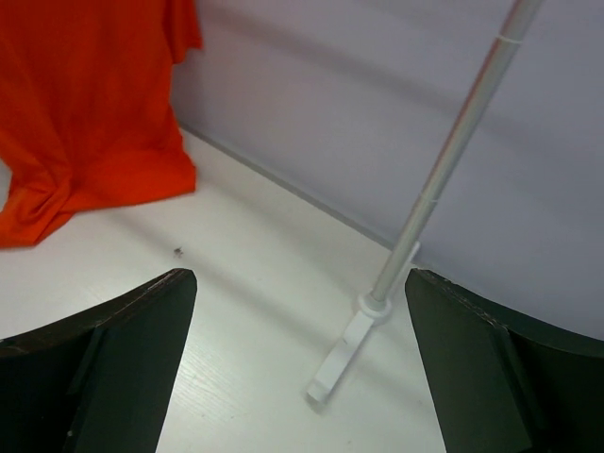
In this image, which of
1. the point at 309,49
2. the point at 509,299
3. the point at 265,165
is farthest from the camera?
the point at 265,165

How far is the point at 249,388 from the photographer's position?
495 millimetres

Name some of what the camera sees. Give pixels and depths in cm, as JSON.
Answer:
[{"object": "t-shirt", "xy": [85, 104], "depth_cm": 63.9}, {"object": "post", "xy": [453, 151], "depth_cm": 38.6}]

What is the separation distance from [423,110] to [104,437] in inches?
23.18

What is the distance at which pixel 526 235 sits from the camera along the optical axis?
60.0 centimetres

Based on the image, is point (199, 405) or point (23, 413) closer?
point (23, 413)

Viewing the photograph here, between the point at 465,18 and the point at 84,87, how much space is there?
1.963 feet

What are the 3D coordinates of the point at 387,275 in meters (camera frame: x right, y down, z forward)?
(0.129, 0.073, 0.542)

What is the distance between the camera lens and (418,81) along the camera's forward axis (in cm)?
55.4

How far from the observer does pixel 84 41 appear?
0.583 m

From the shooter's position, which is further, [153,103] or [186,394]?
[153,103]

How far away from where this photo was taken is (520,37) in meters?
0.307

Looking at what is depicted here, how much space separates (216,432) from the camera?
45.1 cm

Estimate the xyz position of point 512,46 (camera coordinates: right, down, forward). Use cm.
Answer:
(18.2, -15.1, 31.2)

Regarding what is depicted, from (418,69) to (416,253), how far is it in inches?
13.43

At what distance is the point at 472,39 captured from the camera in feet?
1.602

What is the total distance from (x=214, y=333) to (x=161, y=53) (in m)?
0.504

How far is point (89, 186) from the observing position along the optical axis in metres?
0.654
